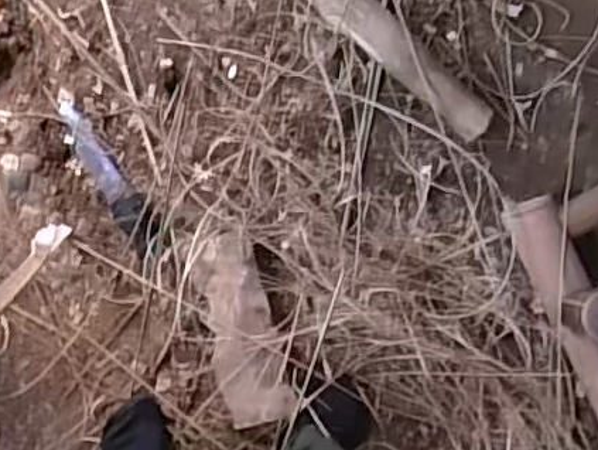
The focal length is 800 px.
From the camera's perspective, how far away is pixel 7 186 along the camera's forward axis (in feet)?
3.892

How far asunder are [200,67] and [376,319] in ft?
1.556

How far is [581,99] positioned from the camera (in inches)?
50.63

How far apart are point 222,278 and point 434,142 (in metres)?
0.401

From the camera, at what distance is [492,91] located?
1.291m

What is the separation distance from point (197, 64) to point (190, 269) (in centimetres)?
32.2

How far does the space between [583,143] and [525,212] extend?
0.535ft

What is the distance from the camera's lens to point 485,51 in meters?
1.286

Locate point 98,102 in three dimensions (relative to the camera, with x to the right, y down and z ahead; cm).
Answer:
(-31.1, -18.9, 121.5)

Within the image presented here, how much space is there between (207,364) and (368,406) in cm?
25.7

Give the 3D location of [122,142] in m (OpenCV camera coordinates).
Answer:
(-0.274, -0.128, 1.219)

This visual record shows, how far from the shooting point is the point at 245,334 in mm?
1195

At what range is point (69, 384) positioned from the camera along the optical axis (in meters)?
1.195

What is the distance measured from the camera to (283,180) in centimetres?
122.6

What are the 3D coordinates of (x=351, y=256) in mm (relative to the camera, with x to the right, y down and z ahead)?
(80, 49, 1225)

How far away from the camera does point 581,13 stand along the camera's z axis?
1.284m

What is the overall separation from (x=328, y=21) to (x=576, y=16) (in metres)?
0.402

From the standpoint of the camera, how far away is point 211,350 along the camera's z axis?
3.975 feet
